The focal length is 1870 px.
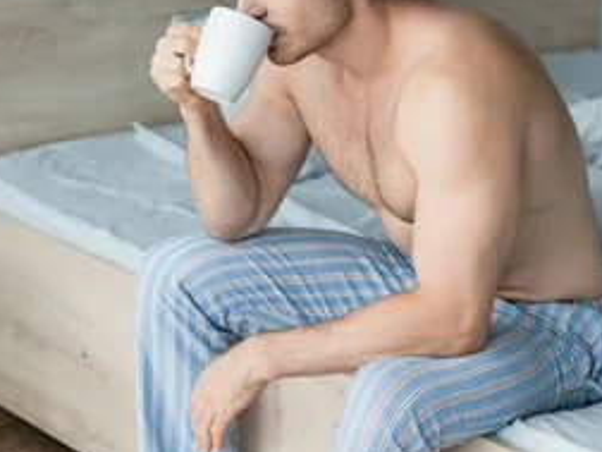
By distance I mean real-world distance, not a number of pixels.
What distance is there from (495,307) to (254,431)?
377mm

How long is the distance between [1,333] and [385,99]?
3.17 ft

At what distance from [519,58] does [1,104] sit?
1.12m

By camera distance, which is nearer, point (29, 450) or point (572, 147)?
point (572, 147)

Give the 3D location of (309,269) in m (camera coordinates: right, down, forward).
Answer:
(0.01, 0.05, 2.36)

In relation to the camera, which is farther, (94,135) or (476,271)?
(94,135)

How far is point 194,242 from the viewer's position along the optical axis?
2365mm

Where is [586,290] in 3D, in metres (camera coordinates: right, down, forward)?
(0.34, 0.08, 2.26)

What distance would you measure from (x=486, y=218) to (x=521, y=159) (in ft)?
0.39

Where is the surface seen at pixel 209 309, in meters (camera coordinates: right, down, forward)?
(-0.11, 0.10, 2.31)

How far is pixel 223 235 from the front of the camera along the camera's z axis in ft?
7.75

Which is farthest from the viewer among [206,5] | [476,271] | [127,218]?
[206,5]

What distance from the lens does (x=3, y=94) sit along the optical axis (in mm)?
2995

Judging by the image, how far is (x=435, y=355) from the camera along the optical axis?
2.09 meters

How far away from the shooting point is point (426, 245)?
80.2 inches

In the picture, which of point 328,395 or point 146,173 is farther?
point 146,173

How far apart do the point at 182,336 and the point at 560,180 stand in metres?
0.50

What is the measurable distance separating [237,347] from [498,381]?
12.1 inches

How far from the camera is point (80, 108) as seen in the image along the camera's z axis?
3.09m

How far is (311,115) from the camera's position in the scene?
7.75 ft

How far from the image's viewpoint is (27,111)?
3.03 meters

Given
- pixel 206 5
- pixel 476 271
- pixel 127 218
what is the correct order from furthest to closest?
pixel 206 5
pixel 127 218
pixel 476 271

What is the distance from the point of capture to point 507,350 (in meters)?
2.13
